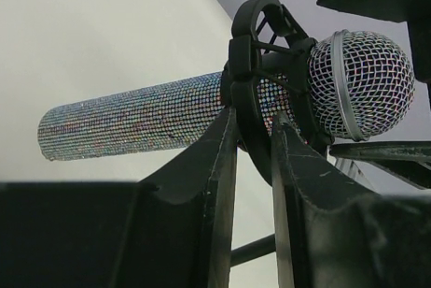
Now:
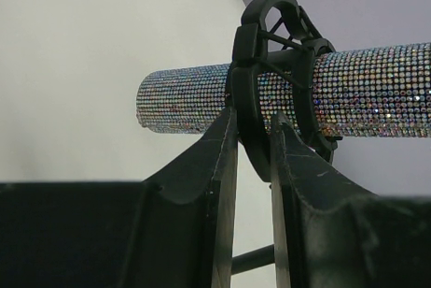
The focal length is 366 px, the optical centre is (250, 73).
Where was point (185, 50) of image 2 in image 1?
[122, 10]
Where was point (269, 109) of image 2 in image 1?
moved
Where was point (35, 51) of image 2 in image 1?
out of view
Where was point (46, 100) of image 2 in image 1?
out of view
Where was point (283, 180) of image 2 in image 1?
on the gripper
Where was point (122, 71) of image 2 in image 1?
[57, 46]
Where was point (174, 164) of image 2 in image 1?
on the gripper
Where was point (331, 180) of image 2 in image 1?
on the gripper
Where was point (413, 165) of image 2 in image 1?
hidden
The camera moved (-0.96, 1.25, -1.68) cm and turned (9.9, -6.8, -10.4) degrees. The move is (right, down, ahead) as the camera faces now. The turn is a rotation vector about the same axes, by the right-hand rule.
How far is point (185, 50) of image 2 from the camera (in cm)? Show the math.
Match in image 1: (122, 10)
Lens distortion: small
With the camera's turn undone = (122, 10) rotated by (-9.9, 6.8, 10.4) degrees = (178, 57)
Disparity in x = 178 − 185 = -7 px, too small to triangulate
Depth ≈ 67.4 cm
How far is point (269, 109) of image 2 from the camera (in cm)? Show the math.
Match in image 1: it moved, so can't triangulate
Depth ≈ 16.1 cm
